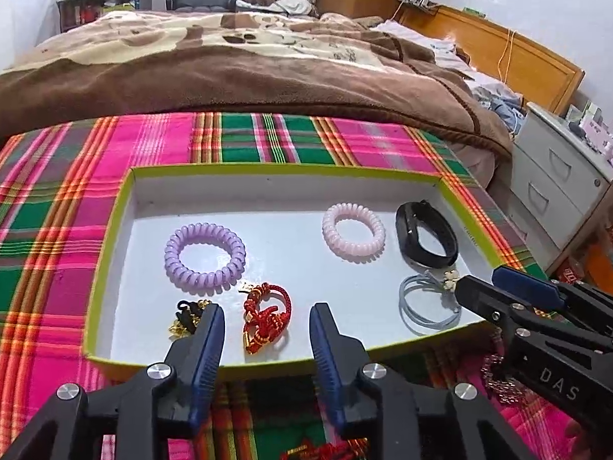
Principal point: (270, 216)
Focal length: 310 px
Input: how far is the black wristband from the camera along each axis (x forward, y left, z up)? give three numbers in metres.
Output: 0.238, -0.118, 0.016
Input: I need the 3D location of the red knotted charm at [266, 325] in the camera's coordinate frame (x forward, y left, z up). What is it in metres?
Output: 0.168, 0.002, -0.052
